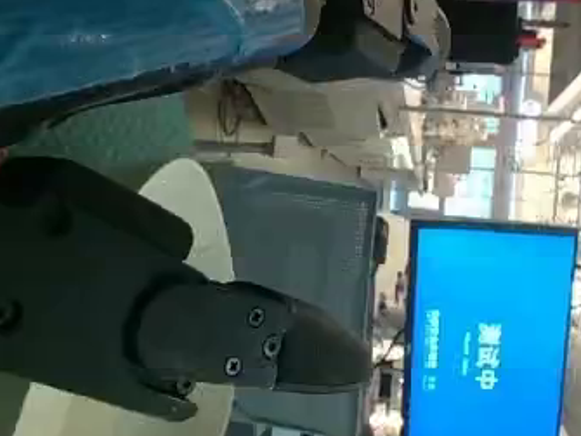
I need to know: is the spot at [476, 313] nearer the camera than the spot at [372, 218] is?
no

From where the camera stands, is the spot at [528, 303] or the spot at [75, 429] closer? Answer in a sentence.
Comparing how far the spot at [528, 303] and the spot at [75, 429] are from the camera, the nearer is the spot at [75, 429].

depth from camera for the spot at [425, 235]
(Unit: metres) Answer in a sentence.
The range from the camera to the spot at [425, 235] is 1.54 metres.

